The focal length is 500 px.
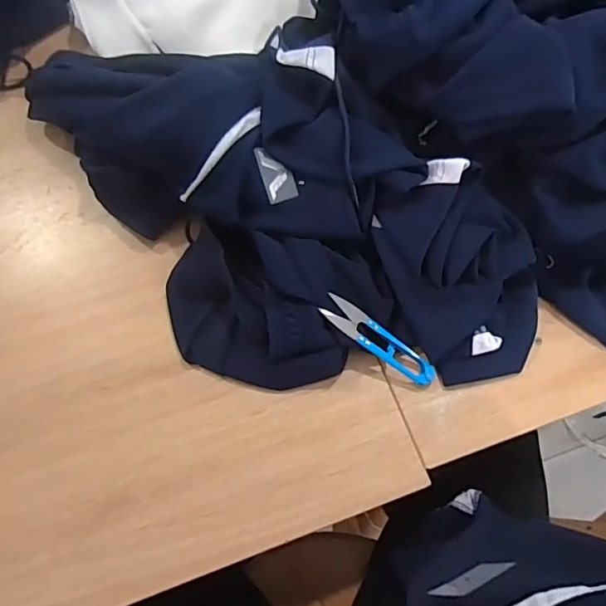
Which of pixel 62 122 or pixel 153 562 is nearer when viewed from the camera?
pixel 153 562

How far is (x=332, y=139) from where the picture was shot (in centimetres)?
45.5

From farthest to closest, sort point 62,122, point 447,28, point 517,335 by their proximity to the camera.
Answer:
point 62,122, point 517,335, point 447,28

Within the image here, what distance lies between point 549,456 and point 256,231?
1.011 meters

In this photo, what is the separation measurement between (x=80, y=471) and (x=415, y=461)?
0.978ft

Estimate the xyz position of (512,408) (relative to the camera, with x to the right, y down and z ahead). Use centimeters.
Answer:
(18.9, 9.5, 45.0)

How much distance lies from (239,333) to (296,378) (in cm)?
6.7

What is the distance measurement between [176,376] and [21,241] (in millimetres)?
233

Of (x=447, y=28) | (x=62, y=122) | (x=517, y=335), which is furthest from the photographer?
(x=62, y=122)

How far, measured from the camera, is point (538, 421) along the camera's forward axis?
44.5 centimetres

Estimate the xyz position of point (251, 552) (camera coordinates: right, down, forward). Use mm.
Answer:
(-43, 208, 416)

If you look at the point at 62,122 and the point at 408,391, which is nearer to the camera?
the point at 408,391

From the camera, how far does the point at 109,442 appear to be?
1.491 feet

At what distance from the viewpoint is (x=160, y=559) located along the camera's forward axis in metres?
0.417

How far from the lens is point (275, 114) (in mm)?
467

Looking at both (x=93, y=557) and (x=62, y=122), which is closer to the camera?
(x=93, y=557)

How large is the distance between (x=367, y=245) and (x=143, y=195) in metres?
0.231

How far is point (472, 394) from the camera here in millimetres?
457

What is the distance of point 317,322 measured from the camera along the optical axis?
447 millimetres

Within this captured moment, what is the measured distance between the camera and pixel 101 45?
21.82 inches

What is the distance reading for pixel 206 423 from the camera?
455mm

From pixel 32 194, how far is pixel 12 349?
0.179m

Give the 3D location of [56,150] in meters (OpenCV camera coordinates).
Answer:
(-0.284, -0.176, 0.574)
